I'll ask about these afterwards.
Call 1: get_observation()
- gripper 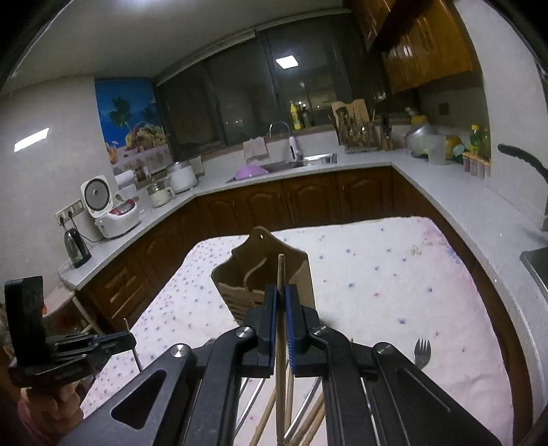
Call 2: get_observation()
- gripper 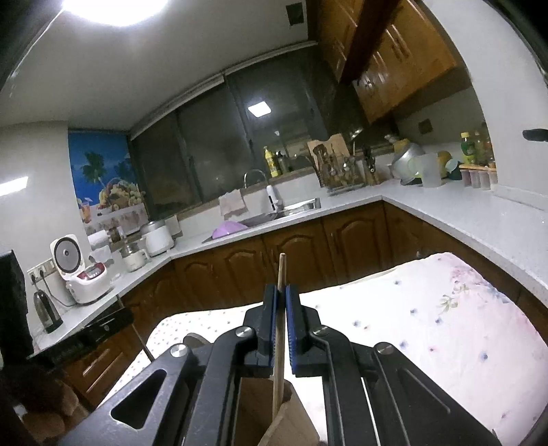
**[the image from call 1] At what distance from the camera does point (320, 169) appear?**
Looks like 48.6 in.

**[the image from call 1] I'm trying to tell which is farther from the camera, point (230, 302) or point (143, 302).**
I think point (143, 302).

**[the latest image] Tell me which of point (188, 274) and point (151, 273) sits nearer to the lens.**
Point (151, 273) is closer.

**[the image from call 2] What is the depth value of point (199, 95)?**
67.1 in or so.

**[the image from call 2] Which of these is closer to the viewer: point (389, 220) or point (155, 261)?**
It looks like point (389, 220) is nearer.

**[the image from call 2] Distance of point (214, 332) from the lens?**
Its depth is about 17.3 in.

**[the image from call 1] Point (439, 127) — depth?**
Point (439, 127) sits about 43.3 in away.

